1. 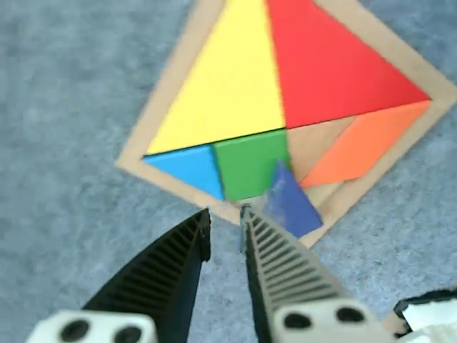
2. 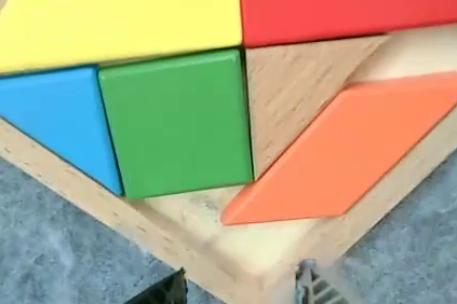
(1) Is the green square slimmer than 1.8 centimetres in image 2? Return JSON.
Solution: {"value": false}
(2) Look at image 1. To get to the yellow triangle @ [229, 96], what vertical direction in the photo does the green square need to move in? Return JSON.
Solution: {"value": "up"}
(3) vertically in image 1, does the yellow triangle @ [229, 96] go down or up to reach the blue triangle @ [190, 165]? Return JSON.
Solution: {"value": "down"}
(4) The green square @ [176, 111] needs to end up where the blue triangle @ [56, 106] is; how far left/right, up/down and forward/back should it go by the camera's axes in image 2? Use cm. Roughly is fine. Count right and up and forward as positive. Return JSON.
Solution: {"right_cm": -3, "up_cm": 0, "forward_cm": 0}
